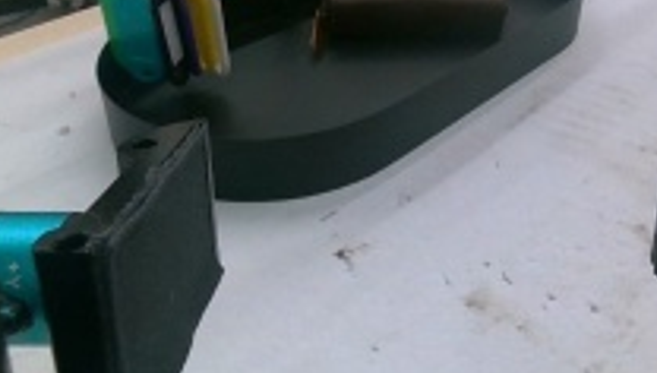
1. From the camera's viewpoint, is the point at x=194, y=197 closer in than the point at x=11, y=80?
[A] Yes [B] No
A
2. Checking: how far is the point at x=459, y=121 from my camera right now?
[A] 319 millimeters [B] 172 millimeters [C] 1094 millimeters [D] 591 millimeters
A
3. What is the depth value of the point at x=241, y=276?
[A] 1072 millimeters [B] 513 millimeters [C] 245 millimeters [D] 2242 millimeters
C
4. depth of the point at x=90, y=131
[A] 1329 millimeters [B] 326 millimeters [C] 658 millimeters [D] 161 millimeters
B
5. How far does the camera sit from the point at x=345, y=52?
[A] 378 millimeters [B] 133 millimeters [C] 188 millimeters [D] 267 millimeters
A
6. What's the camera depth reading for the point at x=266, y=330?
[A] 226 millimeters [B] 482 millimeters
A
